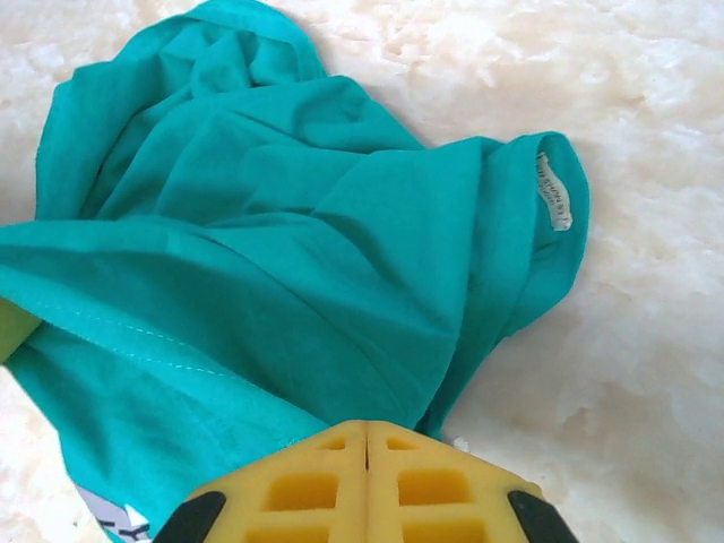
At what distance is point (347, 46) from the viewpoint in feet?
1.03

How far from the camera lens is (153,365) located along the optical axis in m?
0.11

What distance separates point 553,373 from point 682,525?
7.7 centimetres

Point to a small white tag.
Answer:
(551, 194)

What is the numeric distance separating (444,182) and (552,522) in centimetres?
16.1

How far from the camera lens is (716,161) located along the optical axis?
0.23 metres

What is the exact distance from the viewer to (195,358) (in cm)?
11.4

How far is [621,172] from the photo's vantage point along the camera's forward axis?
0.796ft

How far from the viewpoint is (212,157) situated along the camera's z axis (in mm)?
268

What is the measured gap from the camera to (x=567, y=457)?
0.20 metres

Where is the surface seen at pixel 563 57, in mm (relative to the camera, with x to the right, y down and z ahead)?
(126, -137, 275)

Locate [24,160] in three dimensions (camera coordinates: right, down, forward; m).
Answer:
(-0.268, -0.092, 0.349)

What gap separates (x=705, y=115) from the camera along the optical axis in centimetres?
24.3

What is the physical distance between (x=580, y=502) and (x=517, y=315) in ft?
0.29

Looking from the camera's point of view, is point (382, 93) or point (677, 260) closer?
point (677, 260)

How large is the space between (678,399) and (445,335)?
117 millimetres

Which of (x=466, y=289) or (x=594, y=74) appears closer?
(x=466, y=289)

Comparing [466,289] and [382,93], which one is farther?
[382,93]
